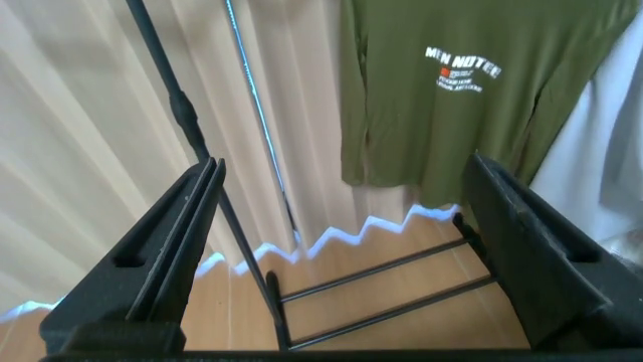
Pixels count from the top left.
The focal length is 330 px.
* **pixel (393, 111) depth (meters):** 0.645
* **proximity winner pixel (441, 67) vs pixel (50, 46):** pixel (441, 67)
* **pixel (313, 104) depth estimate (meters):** 0.767
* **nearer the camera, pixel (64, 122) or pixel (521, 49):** pixel (521, 49)
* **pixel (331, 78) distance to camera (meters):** 0.715
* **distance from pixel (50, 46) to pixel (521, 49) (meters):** 0.829
